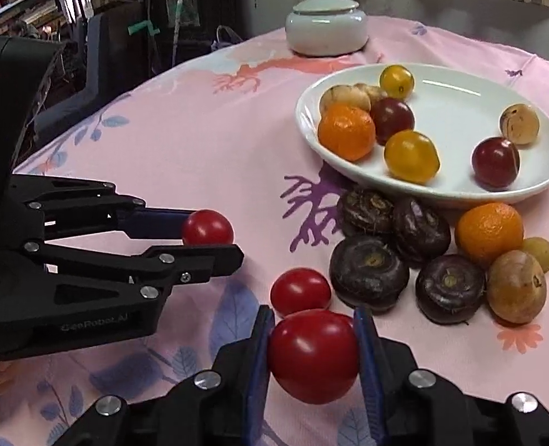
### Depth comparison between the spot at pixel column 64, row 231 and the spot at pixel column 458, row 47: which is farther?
the spot at pixel column 458, row 47

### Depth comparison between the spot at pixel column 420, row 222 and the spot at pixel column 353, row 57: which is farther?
the spot at pixel column 353, row 57

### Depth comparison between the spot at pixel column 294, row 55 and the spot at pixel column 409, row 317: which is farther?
the spot at pixel column 294, row 55

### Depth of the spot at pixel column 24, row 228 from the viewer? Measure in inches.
roughly 4.8 inches

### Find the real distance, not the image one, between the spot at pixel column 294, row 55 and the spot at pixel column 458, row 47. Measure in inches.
roughly 11.2 inches

